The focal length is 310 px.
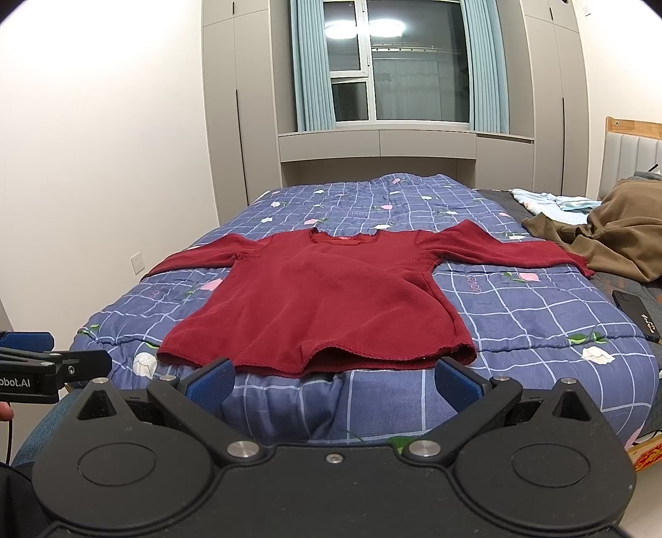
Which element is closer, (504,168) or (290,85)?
(504,168)

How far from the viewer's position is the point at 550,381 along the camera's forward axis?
0.785 feet

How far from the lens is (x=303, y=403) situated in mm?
293

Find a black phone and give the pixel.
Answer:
[635, 314]

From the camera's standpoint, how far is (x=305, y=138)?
6.394 ft

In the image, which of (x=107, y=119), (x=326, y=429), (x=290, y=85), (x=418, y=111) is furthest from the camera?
(x=418, y=111)

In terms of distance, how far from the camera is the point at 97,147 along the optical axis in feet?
3.355

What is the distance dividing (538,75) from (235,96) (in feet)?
7.256

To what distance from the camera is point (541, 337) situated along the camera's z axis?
1.084 feet

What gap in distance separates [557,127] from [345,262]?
7.369ft

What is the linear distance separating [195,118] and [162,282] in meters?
1.787

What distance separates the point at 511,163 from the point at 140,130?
2.378 meters

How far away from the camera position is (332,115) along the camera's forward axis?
2244 millimetres

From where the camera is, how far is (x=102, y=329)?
42.0 centimetres

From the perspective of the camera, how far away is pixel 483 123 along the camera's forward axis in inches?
82.16

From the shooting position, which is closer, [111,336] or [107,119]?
[111,336]

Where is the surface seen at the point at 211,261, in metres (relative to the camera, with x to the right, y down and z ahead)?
(-0.277, -0.055, 0.653)

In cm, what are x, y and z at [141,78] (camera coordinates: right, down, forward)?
(-109.0, -116.3, 118.7)
